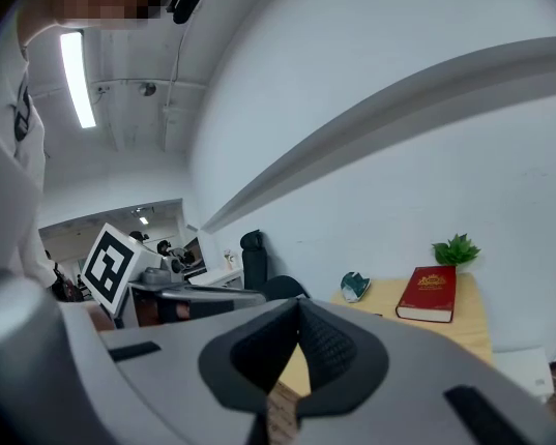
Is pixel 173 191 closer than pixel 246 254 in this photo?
No

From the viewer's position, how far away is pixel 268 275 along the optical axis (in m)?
1.540

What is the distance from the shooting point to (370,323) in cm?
6.1

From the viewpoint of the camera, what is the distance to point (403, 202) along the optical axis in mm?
536

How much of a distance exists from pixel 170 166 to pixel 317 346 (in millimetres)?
3868

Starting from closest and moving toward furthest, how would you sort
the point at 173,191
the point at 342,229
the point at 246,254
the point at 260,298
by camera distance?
the point at 260,298 < the point at 342,229 < the point at 246,254 < the point at 173,191

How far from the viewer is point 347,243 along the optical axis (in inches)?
31.23

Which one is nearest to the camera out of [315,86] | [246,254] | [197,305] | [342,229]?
[197,305]

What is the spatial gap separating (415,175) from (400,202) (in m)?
0.132

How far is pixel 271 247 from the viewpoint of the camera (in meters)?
1.387

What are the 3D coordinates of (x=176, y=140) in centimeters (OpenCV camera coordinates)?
(-205.2, -161.1, 267.3)

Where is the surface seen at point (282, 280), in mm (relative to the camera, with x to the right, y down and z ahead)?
(26, 446, 1150)

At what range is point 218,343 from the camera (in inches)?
2.00

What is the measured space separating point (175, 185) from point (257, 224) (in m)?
2.507

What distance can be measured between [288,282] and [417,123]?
1.225 metres

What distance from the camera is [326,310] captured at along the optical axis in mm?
81

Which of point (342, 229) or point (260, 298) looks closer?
point (260, 298)

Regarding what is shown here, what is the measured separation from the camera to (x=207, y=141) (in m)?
1.825

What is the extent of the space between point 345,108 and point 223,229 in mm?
2186

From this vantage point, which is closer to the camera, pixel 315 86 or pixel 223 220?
pixel 315 86

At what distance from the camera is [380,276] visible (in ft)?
2.194

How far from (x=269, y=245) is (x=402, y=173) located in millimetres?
1148

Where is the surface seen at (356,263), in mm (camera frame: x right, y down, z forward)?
(423, 225, 766)
